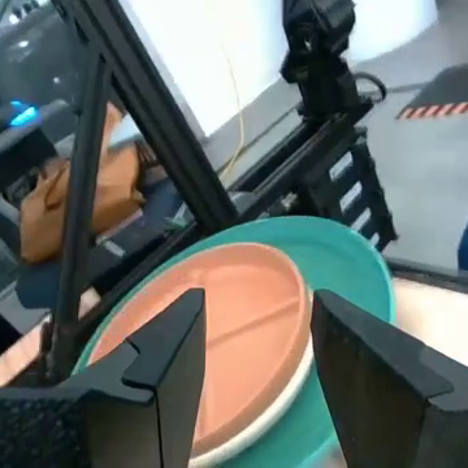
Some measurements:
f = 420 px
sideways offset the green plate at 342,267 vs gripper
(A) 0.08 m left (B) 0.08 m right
(B)
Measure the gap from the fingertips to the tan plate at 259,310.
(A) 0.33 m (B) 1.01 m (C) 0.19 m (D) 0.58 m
(C)
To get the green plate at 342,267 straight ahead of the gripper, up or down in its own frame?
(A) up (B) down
(B)
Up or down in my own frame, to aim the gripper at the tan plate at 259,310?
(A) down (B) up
(A)
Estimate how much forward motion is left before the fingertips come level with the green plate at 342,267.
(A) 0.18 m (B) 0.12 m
(A)
